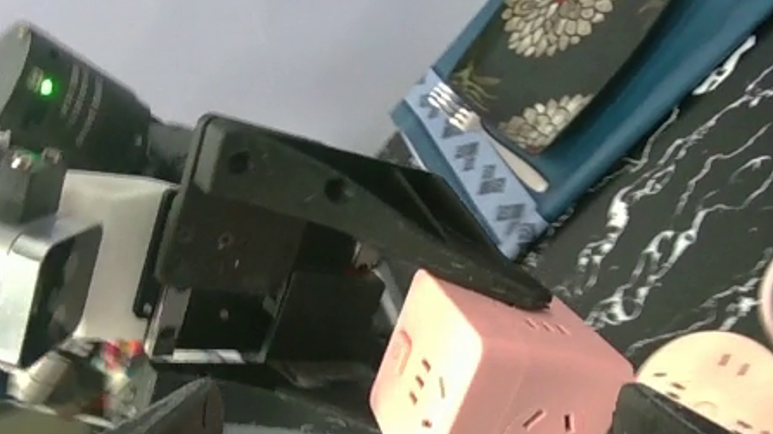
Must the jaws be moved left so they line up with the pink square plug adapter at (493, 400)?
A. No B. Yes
A

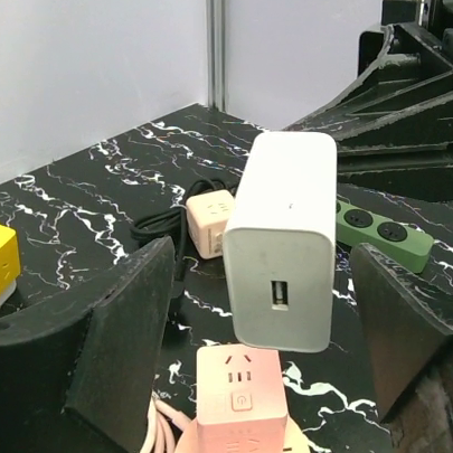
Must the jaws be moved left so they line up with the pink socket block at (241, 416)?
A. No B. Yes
B

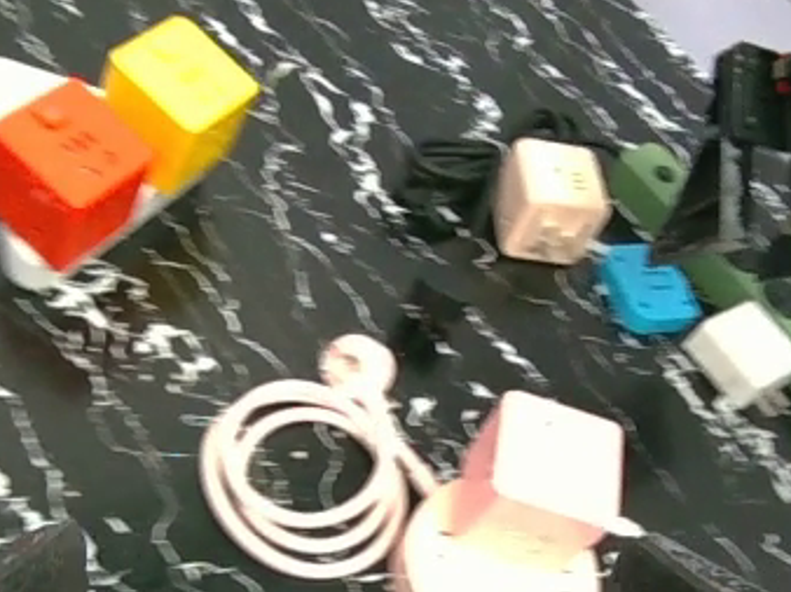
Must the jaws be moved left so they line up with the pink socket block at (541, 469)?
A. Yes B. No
B

